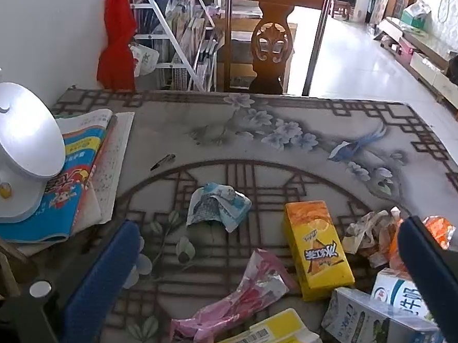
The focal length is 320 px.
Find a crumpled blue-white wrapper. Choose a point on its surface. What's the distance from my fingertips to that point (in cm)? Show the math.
Where the fingertips would meet: at (269, 213), depth ≈ 13.1 cm
Crumpled blue-white wrapper: at (217, 206), depth ≈ 41.2 cm
Ahead = object depth − fingertip depth = 41.2 − 13.1 = 28.1 cm
Right of the fingertips ≈ -7.0 cm
Down from the fingertips ≈ 6.7 cm
Distance = √(ahead² + right² + down²) = √(28.1² + (-7.0)² + 6.7²) = 29.7 cm
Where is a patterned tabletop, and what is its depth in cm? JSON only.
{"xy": [219, 136], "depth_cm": 59.4}
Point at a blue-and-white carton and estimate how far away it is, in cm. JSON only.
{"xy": [381, 332], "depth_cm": 21.2}
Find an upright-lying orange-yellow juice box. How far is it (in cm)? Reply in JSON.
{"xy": [316, 250], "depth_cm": 35.9}
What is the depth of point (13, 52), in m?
0.459
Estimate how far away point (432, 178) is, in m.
0.552
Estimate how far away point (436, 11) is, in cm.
319.0
